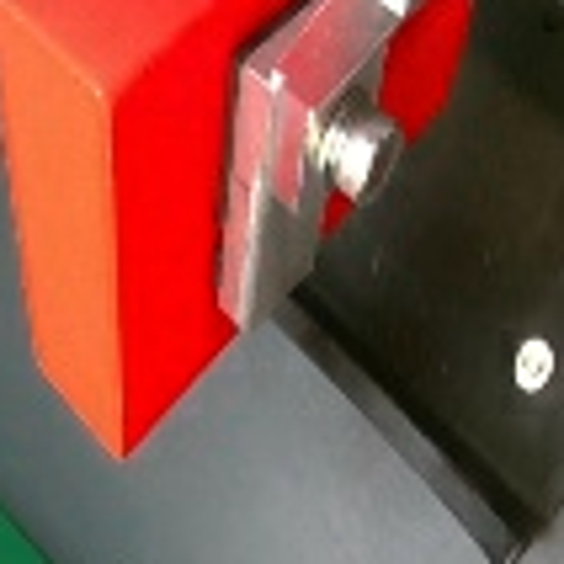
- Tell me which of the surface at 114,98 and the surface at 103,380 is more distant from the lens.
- In this photo, of the surface at 114,98 and the surface at 103,380, the more distant one is the surface at 103,380.
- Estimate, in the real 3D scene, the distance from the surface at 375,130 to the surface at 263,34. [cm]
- Straight-line distance, the surface at 375,130 to the surface at 263,34: 1.9 cm.
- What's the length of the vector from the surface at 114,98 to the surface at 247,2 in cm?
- Taking depth into account, the surface at 114,98 and the surface at 247,2 are 2.4 cm apart.
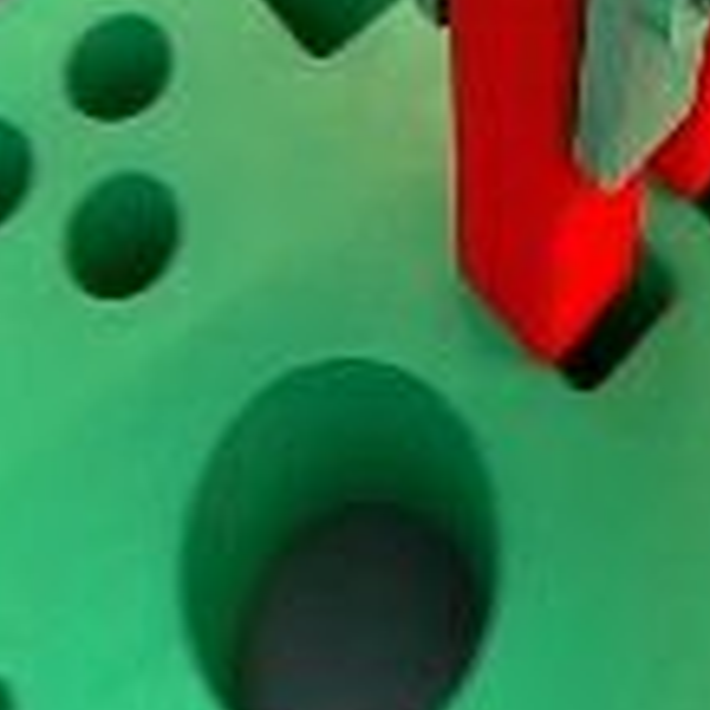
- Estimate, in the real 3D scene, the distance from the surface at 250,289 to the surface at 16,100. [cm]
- Straight-line distance, the surface at 250,289 to the surface at 16,100: 6.0 cm.
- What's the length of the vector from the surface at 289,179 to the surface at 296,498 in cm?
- Taking depth into account, the surface at 289,179 and the surface at 296,498 are 4.9 cm apart.
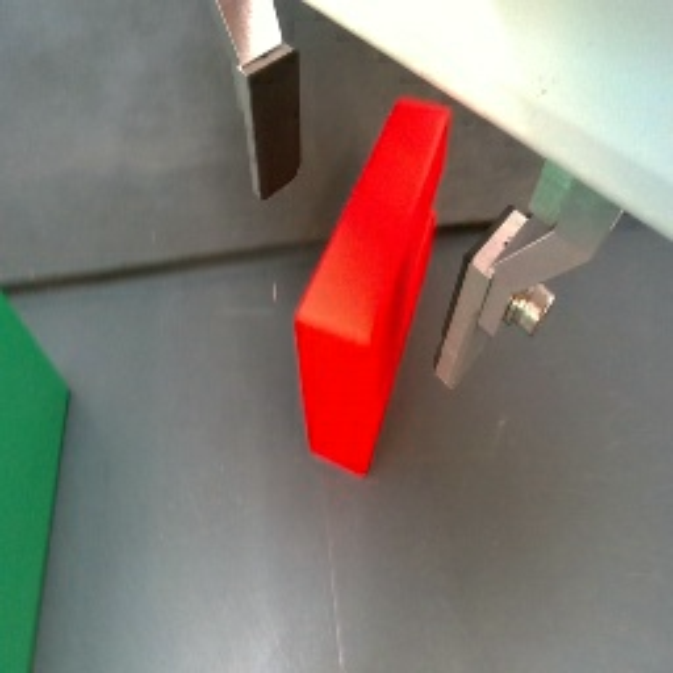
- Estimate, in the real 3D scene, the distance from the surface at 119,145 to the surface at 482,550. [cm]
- Straight-line distance, the surface at 119,145 to the surface at 482,550: 21.5 cm.
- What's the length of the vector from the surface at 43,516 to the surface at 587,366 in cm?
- Taking depth into account, the surface at 43,516 and the surface at 587,366 are 22.7 cm apart.
